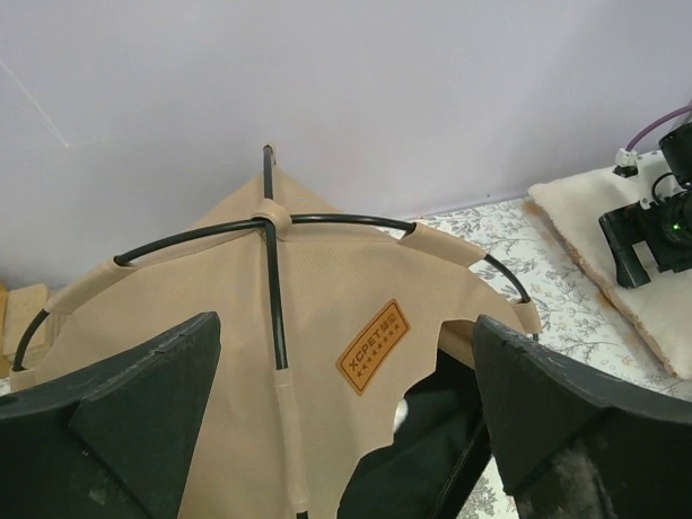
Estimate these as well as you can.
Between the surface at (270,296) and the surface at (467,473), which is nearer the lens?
surface at (270,296)
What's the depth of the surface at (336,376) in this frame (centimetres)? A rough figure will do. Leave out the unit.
28
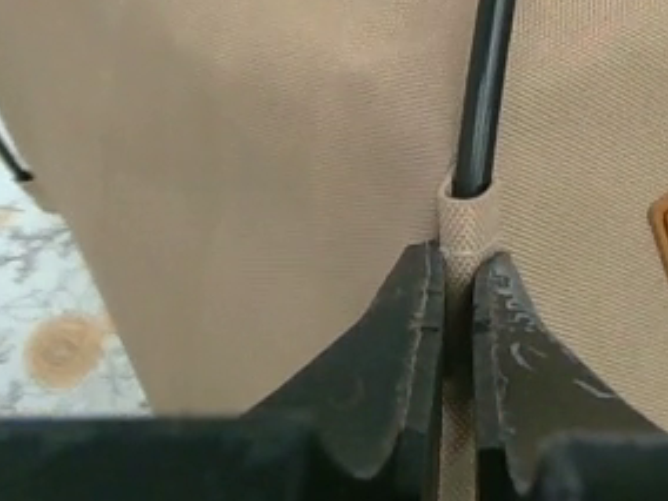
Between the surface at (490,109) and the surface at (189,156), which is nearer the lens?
surface at (490,109)
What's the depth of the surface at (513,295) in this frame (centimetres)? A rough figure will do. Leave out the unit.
12
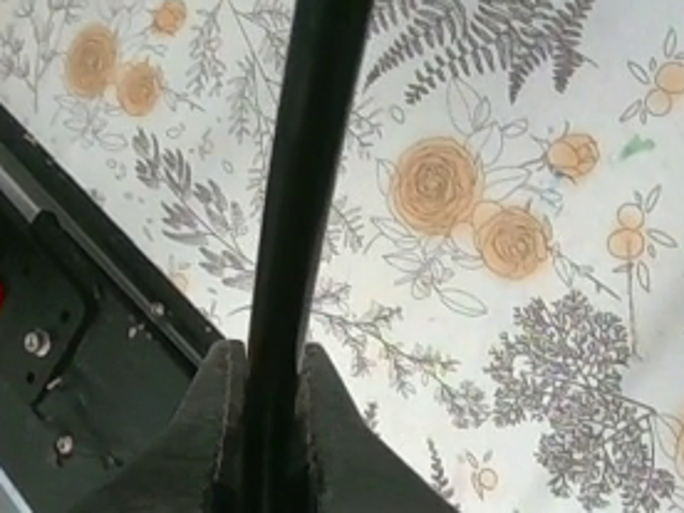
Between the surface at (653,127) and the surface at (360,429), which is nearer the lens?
surface at (360,429)
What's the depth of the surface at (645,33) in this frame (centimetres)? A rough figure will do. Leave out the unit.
36
